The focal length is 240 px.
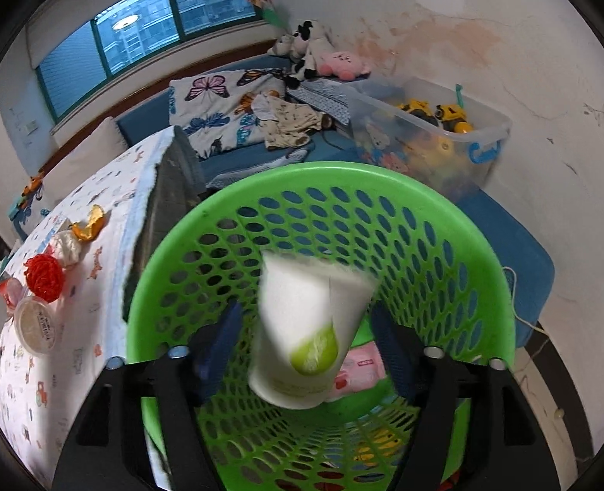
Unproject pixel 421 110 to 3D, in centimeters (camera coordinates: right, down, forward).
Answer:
(27.1, -30.8, 43.4)

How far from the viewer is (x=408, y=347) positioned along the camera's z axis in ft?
0.250

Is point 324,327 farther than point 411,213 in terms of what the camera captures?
No

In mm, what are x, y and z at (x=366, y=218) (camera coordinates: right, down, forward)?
(63, -27, 228)

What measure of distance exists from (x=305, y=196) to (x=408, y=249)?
11.2cm

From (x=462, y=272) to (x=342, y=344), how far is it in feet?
0.380

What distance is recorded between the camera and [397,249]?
0.733 ft

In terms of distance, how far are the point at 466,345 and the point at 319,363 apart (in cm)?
11.3

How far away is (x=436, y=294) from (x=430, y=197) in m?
0.086

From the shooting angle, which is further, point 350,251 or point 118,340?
point 350,251

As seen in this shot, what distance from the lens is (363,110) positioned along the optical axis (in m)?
0.566

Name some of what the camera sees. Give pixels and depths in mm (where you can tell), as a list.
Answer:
- pink packet (360, 367): 288 mm
- red mesh ball (43, 278)
- white paper cup (308, 334): 92 mm
- green basket (478, 263): 131 mm

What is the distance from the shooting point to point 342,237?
262 millimetres

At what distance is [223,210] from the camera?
0.215 metres

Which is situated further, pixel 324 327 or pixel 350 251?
pixel 350 251

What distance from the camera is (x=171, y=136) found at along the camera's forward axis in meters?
0.410

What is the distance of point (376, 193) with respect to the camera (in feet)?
0.664

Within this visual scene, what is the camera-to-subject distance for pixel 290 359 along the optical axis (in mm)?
95
